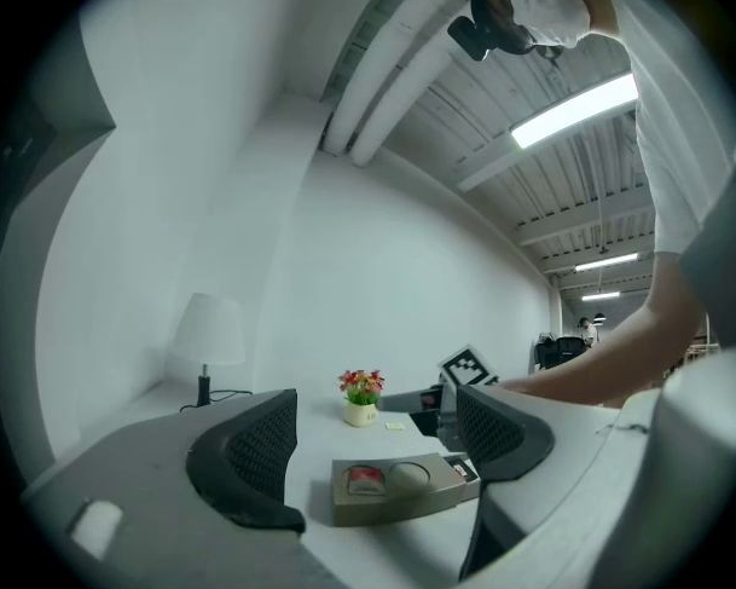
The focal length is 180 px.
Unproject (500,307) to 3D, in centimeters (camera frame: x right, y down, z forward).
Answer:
(160.5, 16.3, 190.3)

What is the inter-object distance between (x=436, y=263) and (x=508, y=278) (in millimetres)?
1402

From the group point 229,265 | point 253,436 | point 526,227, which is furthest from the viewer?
point 526,227

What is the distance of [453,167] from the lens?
1632 millimetres

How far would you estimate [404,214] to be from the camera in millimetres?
1394

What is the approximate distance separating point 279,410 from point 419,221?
1615 mm

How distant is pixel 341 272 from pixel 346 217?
0.392 m

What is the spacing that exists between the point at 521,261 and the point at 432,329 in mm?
2313

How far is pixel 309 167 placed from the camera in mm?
1098

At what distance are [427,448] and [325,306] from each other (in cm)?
83.3

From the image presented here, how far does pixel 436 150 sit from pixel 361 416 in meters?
2.203

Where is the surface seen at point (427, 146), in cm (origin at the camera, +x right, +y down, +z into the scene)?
(57.5, -146.8, 146.5)

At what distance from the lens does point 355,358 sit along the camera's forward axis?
3.558 feet

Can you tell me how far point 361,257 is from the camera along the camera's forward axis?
1185 mm

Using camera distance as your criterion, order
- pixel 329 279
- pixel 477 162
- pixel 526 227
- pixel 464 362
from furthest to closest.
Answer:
pixel 526 227
pixel 477 162
pixel 329 279
pixel 464 362

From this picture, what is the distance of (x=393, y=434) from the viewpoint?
0.514 metres

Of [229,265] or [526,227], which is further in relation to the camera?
[526,227]

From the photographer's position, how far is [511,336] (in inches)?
78.77

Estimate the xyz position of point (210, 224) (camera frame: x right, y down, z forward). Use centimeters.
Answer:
(-69.0, -30.5, 63.4)

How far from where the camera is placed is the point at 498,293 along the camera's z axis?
6.266 ft

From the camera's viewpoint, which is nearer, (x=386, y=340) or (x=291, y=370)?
(x=291, y=370)

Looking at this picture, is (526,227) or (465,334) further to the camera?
(526,227)

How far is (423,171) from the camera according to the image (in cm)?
140.9
